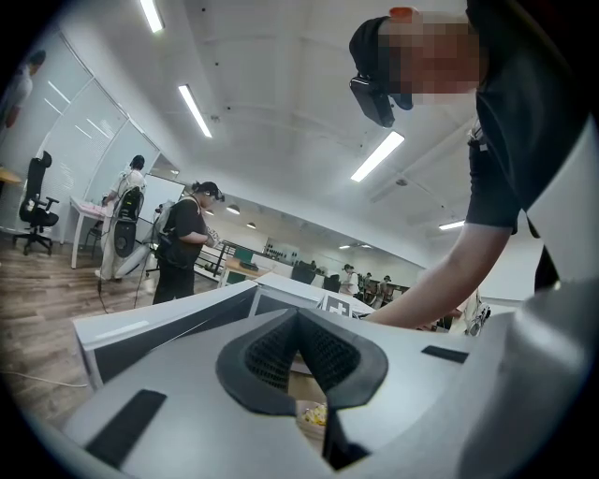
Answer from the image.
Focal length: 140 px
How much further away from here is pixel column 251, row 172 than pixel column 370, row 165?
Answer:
4.9 ft
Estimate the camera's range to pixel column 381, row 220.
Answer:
12.4 ft
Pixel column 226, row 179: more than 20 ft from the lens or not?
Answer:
No
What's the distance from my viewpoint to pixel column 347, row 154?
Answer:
9.3 ft
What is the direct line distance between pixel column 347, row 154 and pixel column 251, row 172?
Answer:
8.0 ft
